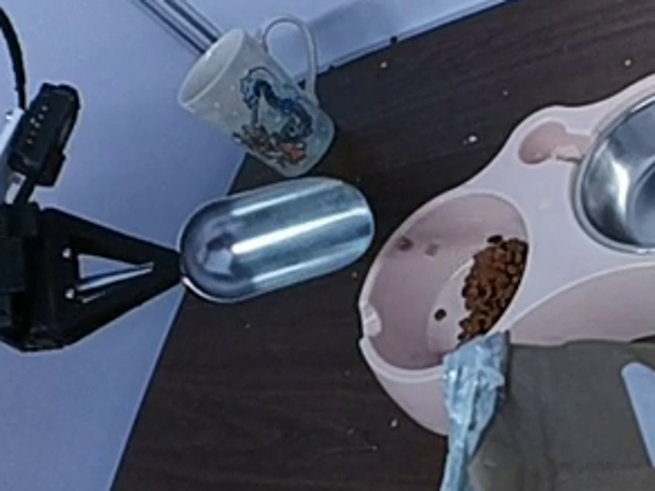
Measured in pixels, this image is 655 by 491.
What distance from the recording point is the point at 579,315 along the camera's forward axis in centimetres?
38.5

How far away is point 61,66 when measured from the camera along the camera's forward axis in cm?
81.7

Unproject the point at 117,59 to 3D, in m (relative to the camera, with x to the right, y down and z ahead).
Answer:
(-0.253, -0.217, 0.867)

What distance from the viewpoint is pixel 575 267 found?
0.38 meters

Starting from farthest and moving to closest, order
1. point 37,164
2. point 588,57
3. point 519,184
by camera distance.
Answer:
point 588,57 → point 519,184 → point 37,164

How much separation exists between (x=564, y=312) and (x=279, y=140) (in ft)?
1.34

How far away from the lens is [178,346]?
0.77 metres

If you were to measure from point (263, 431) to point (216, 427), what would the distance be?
7.1 cm

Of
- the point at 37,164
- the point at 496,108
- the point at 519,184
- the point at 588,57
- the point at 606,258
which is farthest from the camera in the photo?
the point at 496,108

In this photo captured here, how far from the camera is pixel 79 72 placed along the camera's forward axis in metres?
0.83

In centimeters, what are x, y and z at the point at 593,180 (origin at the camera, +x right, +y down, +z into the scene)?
(15.1, -3.8, 41.7)

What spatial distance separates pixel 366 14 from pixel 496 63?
0.23m

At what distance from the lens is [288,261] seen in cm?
43.5

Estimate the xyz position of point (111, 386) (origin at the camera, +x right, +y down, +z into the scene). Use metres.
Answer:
(-0.240, 0.149, 0.806)

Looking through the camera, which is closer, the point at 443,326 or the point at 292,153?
the point at 443,326

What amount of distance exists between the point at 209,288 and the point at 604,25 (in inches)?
14.51

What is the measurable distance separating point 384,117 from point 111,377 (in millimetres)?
402

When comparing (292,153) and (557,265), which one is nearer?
(557,265)

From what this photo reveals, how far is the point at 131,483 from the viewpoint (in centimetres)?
69.8

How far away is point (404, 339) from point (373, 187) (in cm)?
20.7

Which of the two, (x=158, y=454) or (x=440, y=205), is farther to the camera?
(x=158, y=454)

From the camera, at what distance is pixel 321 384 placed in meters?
0.56

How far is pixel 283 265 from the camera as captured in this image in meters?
0.43
